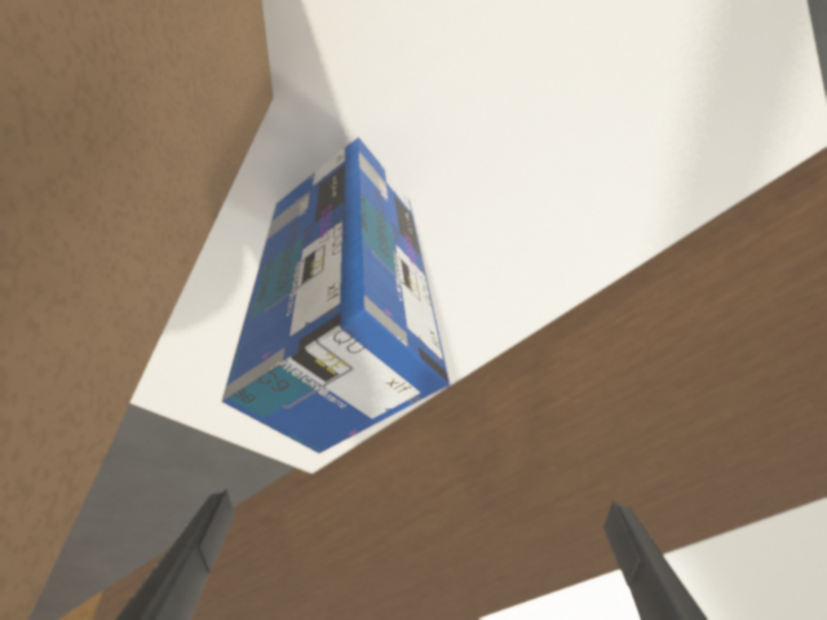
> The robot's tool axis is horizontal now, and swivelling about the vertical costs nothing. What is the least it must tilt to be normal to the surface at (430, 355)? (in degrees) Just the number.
0
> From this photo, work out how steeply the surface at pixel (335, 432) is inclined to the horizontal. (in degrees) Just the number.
0
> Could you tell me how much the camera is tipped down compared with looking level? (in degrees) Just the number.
48
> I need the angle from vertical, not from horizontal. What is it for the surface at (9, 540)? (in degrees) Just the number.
0
